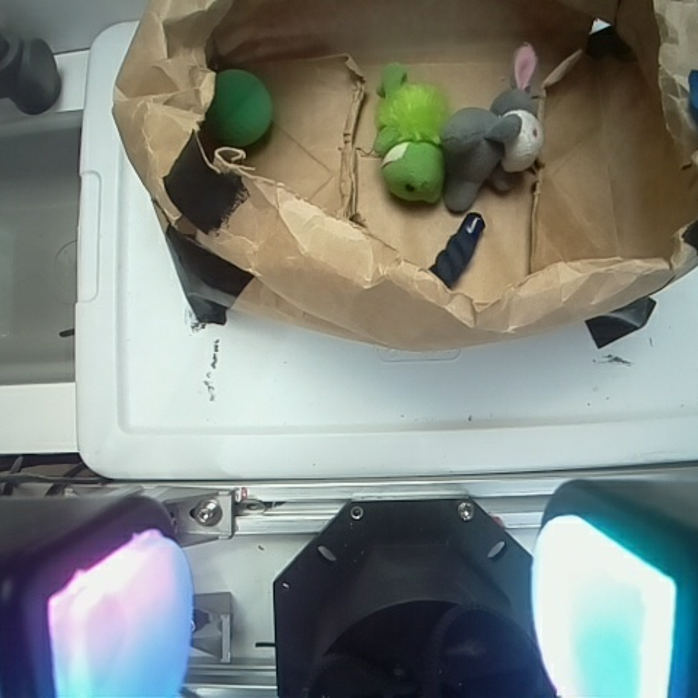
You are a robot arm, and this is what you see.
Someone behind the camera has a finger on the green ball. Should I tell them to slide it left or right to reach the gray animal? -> right
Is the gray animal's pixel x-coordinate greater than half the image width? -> yes
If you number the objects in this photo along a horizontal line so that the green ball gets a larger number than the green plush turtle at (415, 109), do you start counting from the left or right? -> right
